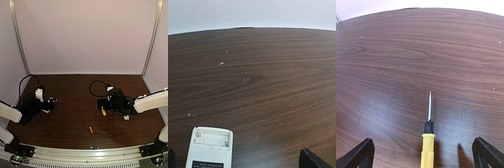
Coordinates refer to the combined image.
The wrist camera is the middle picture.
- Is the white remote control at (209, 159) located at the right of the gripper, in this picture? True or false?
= False.
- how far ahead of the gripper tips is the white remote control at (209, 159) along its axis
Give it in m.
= 0.044
